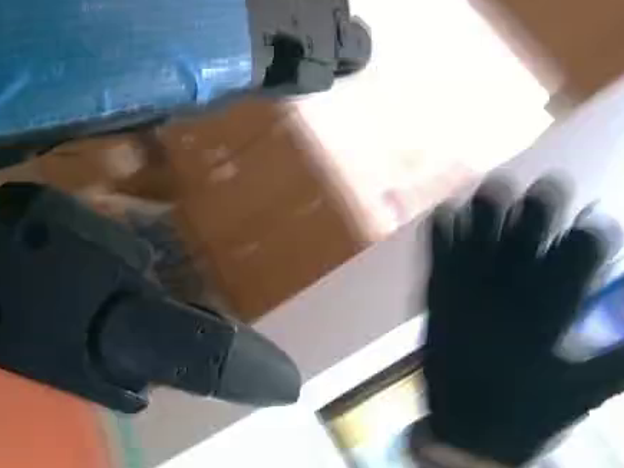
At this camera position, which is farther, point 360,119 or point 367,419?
point 360,119

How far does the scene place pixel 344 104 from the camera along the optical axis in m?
1.786

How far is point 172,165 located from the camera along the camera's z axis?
1.768 m

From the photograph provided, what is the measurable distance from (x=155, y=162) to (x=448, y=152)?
876 millimetres

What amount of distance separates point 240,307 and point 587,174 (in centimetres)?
107.8

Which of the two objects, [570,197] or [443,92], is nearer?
[570,197]

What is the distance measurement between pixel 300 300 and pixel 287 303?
26 mm

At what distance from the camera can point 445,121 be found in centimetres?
170.1

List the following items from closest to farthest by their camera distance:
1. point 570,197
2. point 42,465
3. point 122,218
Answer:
point 42,465 < point 570,197 < point 122,218

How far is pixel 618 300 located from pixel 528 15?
0.907m

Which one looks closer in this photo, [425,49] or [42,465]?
[42,465]

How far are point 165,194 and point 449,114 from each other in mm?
912

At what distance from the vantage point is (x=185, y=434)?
3.555 feet

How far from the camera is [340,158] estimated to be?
1.774 meters

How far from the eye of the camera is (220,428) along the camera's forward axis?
1.062m

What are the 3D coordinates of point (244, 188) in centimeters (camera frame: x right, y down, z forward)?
(-20.9, -13.9, 171.6)

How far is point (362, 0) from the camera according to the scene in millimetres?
1800

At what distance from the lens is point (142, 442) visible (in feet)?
3.637

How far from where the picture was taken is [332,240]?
5.369 ft

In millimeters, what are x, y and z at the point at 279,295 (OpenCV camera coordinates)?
(-100, 178, 1675)

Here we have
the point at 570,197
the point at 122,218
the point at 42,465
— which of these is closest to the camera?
the point at 42,465

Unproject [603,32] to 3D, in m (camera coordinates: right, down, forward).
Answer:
(0.750, -0.523, 1.487)

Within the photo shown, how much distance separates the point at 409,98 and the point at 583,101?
0.471 meters
